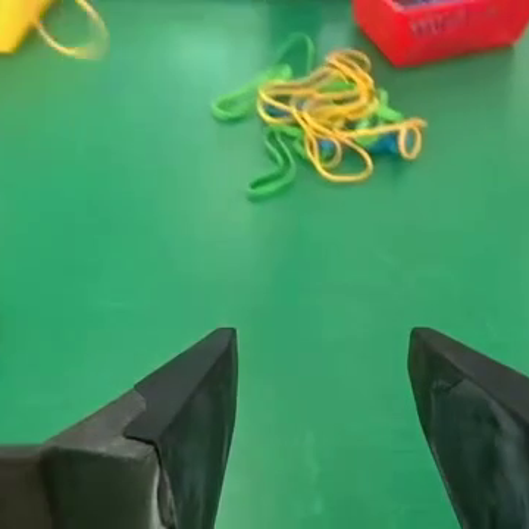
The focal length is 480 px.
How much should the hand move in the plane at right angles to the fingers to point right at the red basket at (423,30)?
Right 11 centimeters, then up 11 centimeters
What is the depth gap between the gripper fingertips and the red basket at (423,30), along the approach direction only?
33 centimeters
